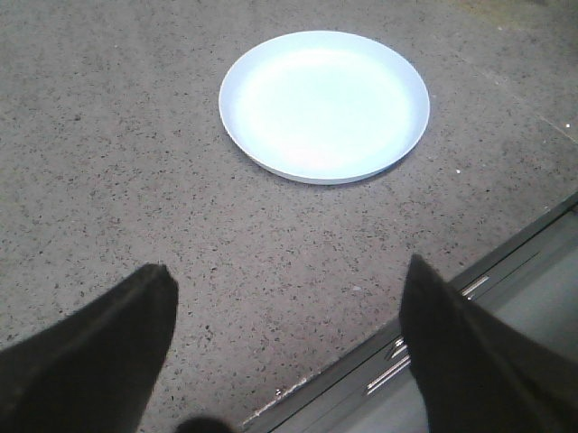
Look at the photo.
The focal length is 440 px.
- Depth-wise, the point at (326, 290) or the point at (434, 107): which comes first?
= point at (326, 290)
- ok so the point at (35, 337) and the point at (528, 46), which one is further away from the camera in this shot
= point at (528, 46)
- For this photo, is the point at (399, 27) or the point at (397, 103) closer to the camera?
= point at (397, 103)
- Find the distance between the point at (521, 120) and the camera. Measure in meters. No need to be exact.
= 0.40
